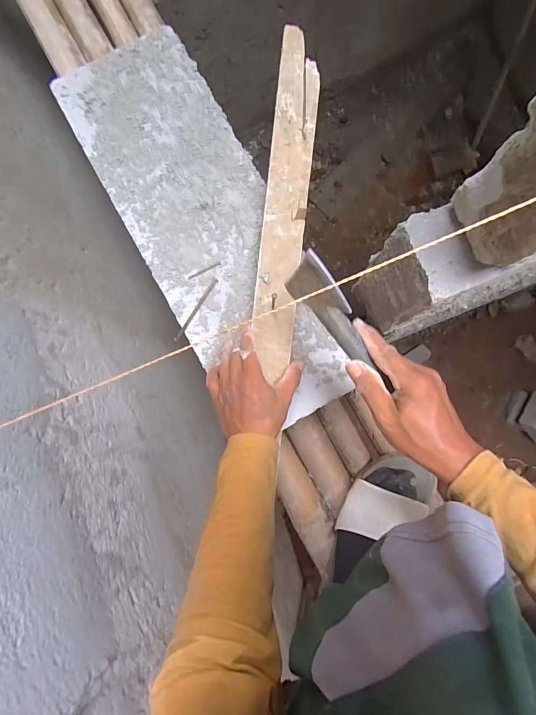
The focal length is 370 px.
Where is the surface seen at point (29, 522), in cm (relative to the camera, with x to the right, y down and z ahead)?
(-35.5, 24.5, 54.4)

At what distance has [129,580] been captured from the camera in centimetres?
70.7

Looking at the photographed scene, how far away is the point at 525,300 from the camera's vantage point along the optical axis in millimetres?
2064

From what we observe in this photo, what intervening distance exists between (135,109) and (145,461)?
0.744 meters

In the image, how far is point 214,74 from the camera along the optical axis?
186.0 centimetres

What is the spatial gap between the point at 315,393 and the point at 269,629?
264 mm

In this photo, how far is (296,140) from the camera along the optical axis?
482 mm

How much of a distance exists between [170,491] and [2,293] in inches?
25.46

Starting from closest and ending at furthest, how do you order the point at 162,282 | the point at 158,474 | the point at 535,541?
the point at 535,541, the point at 162,282, the point at 158,474

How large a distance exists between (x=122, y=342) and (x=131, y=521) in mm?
486

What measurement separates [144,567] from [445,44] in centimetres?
280.5

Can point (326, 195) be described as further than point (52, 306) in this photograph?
Yes

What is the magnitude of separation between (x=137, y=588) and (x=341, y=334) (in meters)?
0.693

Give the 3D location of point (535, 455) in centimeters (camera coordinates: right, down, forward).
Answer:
(149.3, 54.8, 204.3)

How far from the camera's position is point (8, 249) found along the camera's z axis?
732 millimetres

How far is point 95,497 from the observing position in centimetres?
69.7

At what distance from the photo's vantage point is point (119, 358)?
99.3 centimetres

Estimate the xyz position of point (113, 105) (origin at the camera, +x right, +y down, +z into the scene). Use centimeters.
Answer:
(-22.2, -36.2, 52.6)

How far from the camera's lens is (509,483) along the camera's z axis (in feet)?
0.947

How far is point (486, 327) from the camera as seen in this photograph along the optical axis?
2.096 metres

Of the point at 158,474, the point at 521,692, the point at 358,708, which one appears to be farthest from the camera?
the point at 158,474

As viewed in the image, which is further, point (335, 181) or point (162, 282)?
point (335, 181)

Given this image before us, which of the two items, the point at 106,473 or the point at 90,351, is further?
the point at 90,351
